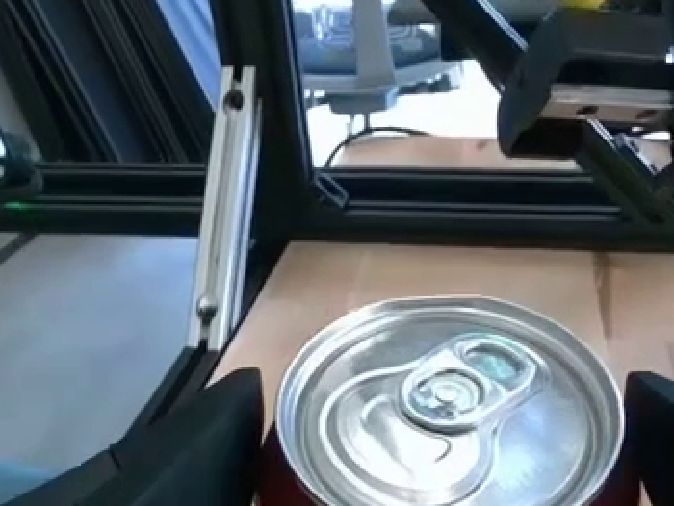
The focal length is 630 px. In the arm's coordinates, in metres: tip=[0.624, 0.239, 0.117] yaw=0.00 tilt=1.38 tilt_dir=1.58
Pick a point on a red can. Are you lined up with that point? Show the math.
Red can: pixel (447, 493)
Where the gripper would land if it went straight down: (462, 398)
Offset right in the picture ≈ -0.004 m
Offset up in the picture ≈ -0.027 m
Picture right, in the arm's axes = (cos(yaw), sin(yaw)) = (cos(0.00), sin(0.00)) = (1.000, 0.000)
Picture up, in the arm's axes = (-sin(yaw), cos(yaw)) = (0.000, 1.000)
Move = offset right × picture right + offset up × picture up = -0.004 × (1.000, 0.000) + (-0.027) × (0.000, 1.000) = (-0.004, -0.027) m
New position = tip + move = (0.624, 0.239) + (-0.004, -0.027) = (0.620, 0.212) m
Distance to move = √((-0.004)² + (-0.027)²) = 0.027 m
Lined up (within 0.02 m)? 0.027 ≥ 0.02, so no
